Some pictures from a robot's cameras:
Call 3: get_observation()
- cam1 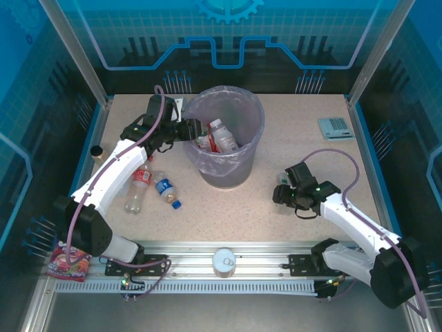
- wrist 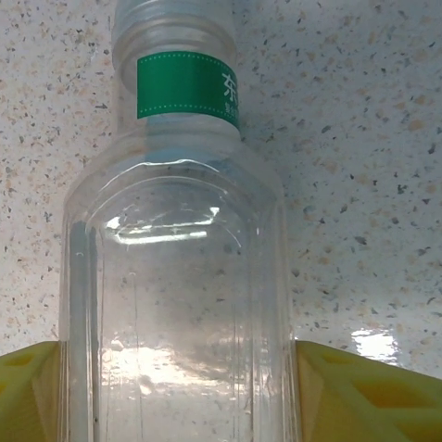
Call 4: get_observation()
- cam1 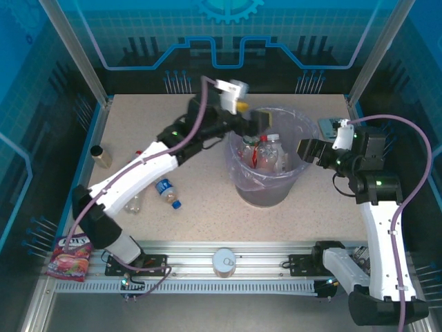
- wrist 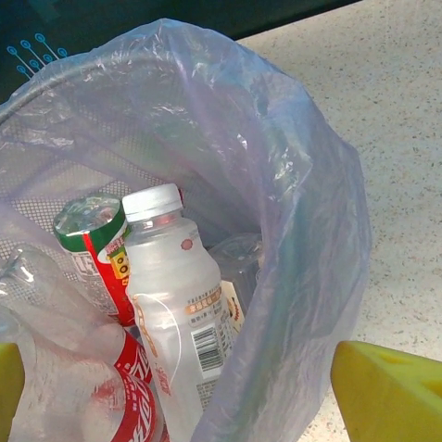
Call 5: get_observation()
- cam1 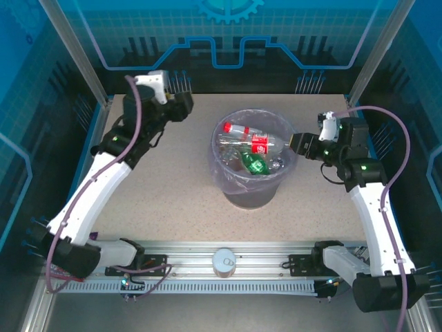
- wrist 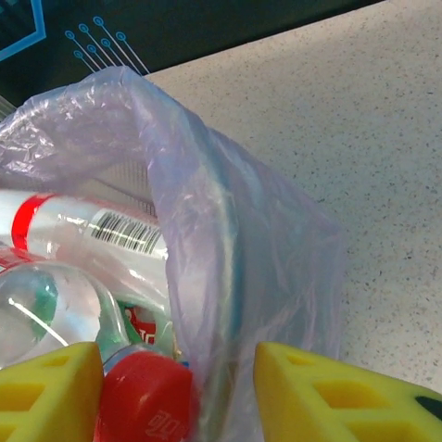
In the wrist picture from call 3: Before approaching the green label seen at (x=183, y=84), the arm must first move 0.2 centimeters right and 6.4 centimeters up.
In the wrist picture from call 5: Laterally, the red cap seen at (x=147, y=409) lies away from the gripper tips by 0.7 centimeters left.
